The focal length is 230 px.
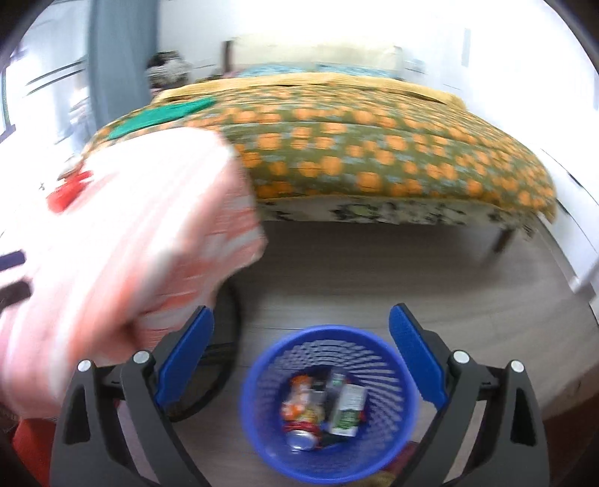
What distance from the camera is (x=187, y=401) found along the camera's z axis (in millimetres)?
448

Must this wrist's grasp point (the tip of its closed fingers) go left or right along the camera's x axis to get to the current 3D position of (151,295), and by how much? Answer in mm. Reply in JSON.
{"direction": "left", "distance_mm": 126}

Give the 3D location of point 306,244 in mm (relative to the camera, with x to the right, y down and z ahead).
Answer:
(24, -14, 820)

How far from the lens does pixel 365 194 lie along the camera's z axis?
1.600ft

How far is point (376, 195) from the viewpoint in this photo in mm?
489

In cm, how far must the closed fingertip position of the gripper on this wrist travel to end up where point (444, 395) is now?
9.0

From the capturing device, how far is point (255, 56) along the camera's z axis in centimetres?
159.4

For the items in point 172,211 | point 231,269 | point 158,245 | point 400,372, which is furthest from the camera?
point 231,269

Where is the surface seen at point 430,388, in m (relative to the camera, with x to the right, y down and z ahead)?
(0.048, 0.051, 0.063)

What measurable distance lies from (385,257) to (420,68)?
239.1cm

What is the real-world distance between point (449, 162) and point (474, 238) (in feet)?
2.029

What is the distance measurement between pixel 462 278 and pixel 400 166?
0.540 metres

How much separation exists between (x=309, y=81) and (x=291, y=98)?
49.8 cm

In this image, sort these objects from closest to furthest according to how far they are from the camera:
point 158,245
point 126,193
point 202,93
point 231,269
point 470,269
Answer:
point 158,245, point 126,193, point 231,269, point 470,269, point 202,93

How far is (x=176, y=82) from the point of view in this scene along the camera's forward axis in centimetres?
167.0

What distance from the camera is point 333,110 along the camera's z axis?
49.5cm

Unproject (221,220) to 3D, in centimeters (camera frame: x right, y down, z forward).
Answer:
(-9.6, -3.3, 26.9)

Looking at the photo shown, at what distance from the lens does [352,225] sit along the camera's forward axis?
0.892 m

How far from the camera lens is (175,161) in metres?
0.307

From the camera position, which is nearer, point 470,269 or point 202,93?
point 470,269

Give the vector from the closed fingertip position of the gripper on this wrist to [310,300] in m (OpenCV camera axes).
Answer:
(0.029, 0.117, 0.535)

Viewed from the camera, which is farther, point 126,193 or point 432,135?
point 432,135

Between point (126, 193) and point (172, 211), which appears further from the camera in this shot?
point (126, 193)

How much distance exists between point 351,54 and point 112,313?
2.451 metres

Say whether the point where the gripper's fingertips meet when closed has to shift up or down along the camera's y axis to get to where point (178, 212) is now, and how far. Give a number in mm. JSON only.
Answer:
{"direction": "up", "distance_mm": 72}

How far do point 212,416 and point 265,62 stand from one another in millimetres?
2488

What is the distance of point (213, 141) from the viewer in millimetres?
362
